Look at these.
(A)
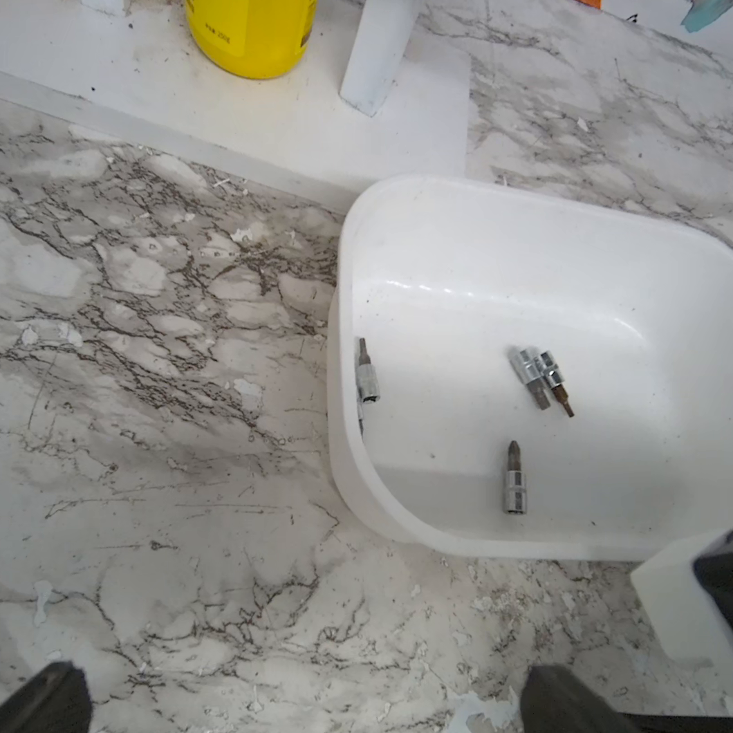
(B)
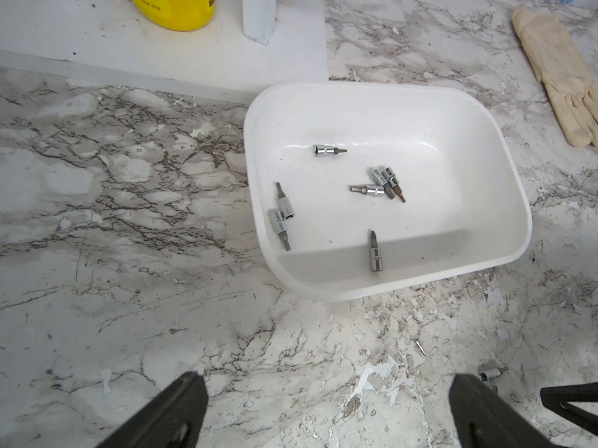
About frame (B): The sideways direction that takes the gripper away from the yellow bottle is right.
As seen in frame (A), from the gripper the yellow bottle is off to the left.
